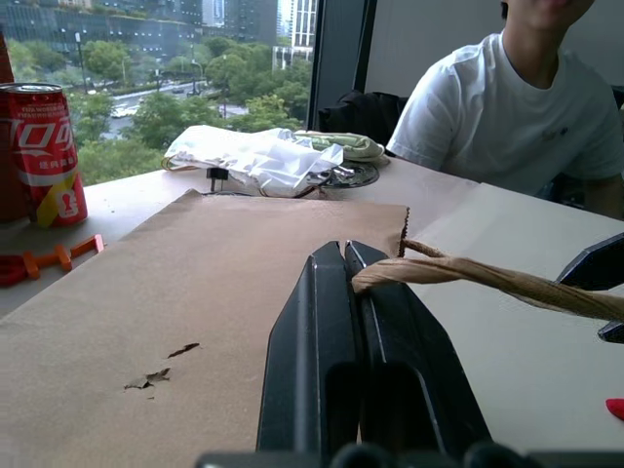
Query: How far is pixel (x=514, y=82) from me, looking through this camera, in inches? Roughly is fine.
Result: approx. 31 inches
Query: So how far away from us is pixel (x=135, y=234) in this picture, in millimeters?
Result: approx. 214 millimeters
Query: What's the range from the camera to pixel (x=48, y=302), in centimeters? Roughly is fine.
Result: approx. 16 centimeters
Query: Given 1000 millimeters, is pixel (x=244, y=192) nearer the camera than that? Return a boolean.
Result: true
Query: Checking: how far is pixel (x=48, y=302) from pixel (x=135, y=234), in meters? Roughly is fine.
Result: approx. 0.06 meters
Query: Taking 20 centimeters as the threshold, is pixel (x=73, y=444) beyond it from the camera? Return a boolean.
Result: false
